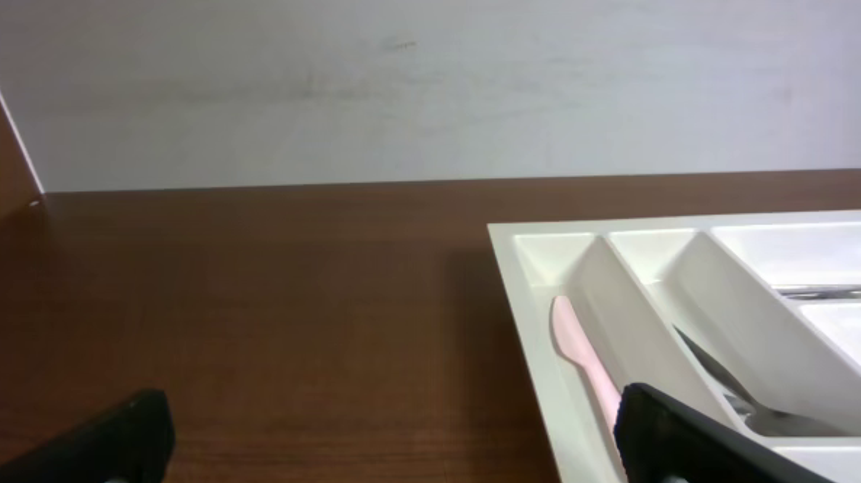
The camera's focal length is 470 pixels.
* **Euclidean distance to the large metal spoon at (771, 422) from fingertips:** 11.5 inches.
